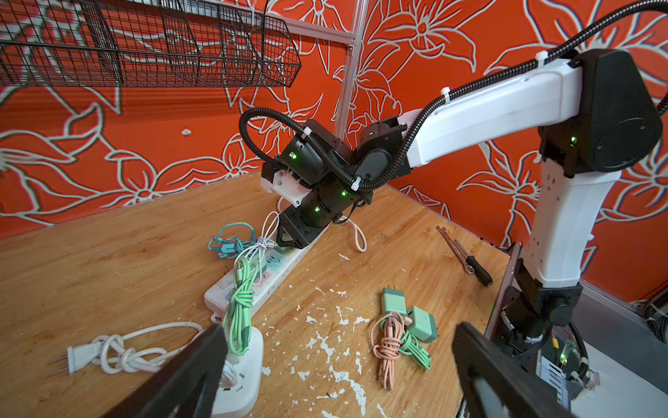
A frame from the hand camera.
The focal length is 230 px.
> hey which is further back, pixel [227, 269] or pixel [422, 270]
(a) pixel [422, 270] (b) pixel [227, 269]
a
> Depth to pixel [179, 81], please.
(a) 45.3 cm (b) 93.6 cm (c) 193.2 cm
a
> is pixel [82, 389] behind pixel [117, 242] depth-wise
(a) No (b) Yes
a
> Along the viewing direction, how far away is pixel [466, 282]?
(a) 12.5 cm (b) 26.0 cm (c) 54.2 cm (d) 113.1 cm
c
